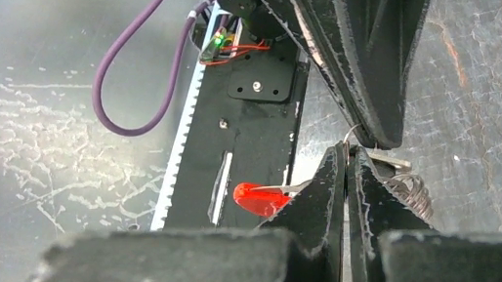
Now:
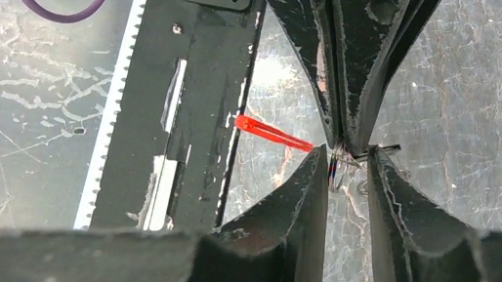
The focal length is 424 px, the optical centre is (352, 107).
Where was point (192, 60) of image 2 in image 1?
[238, 152]
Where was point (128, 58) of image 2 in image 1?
[179, 154]
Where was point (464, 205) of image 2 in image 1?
out of view
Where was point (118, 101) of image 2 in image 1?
[169, 197]
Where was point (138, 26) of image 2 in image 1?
[189, 125]
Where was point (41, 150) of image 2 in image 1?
hidden
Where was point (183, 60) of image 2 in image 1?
[229, 152]
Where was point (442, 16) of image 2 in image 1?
[477, 87]
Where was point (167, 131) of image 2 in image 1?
[214, 222]
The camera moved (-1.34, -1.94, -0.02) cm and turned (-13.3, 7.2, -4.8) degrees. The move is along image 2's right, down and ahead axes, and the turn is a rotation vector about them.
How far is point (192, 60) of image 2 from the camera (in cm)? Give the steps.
Match in image 1: (238, 152)
Lens distortion: small
Corrected for the turn = (238, 152) rotated by (13.3, -7.2, 4.8) degrees = (178, 40)
Disparity in y = 40 - 60 = -20 px
Pixels from centre = 40 - 107 = -67 px
Depth = (focal length · move down - pixels from centre · move ahead) / disparity = (424 · (-1.94) - (-67) · (-0.02)) / (-20) = (-822.56 - 1.34) / (-20) = -823.9 / (-20) = 41.2 cm
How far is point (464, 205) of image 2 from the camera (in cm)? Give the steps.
Match in image 1: out of view, so can't triangulate
Estimated depth ≈ 40.5 cm
